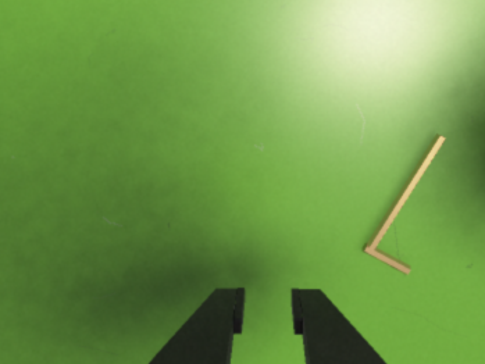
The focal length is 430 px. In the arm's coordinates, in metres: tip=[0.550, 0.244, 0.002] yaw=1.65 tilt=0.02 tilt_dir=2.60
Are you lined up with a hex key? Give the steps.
Hex key: pixel (398, 206)
Going straight down, the gripper lands at: (266, 235)
Error right in the image ≈ 0.052 m
Error up in the image ≈ 0.014 m
Image right, in the arm's axes = (cos(yaw), sin(yaw)) = (cos(1.65), sin(1.65)) = (-0.079, 0.997)
Image up, in the arm's axes = (-sin(yaw), cos(yaw)) = (-0.997, -0.079)
Move = error right · image right + error up · image up = 0.052 · (-0.079, 0.997) + 0.014 · (-0.997, -0.079) = (-0.018, 0.051) m
New position = tip + move = (0.550, 0.244) + (-0.018, 0.051) = (0.532, 0.295) m
Length of the move = √((-0.018)² + 0.051²) = 0.054 m
Lined up (within 0.02 m)? 0.054 ≥ 0.02, so no
